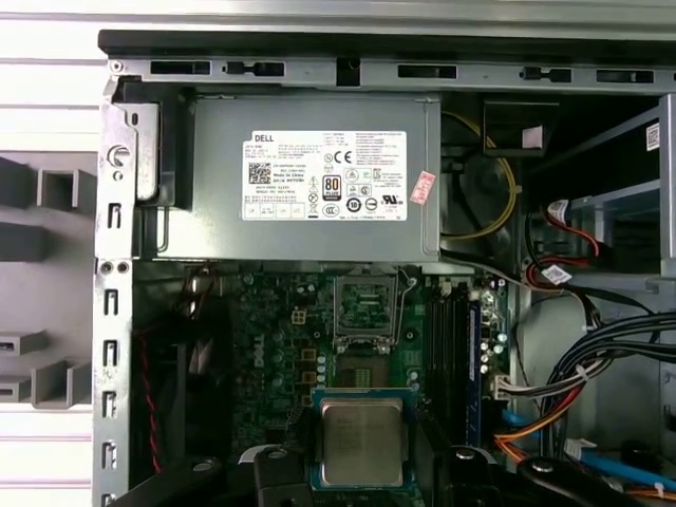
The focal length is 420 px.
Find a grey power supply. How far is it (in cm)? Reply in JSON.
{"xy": [313, 174], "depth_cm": 19.7}
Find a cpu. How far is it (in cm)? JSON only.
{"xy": [360, 440], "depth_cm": 15.1}
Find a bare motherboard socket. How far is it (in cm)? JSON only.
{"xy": [358, 373], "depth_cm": 33.5}
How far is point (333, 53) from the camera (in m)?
0.187
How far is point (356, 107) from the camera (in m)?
0.197
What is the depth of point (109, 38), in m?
0.182
